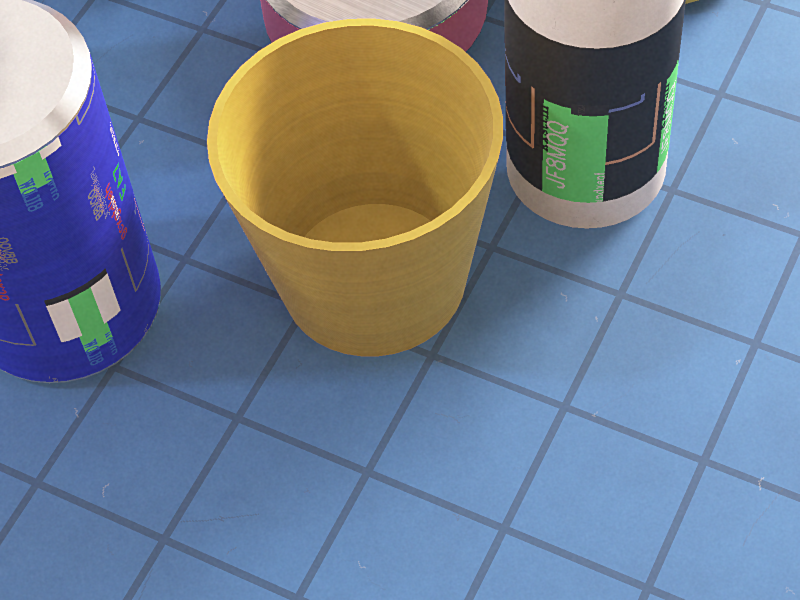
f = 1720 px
The spot at 726,410 and the cup at 360,174: distance?
Answer:
0.147 meters.
Looking at this photo, what's the depth of the cup at 360,174?
Answer:
0.590 meters.
i need the depth for the spot at 229,228
Answer:
0.603 meters.
Between the spot at 19,77 and the spot at 635,304, which is further from where the shot was taken?
Answer:
The spot at 635,304.
What depth does the camera see the spot at 111,173 at?
Answer:
0.515 meters.
Can you tell how far the spot at 51,573 is from the camera?
Answer:
0.534 meters.
the depth at the spot at 726,410?
Answer:
0.552 meters.
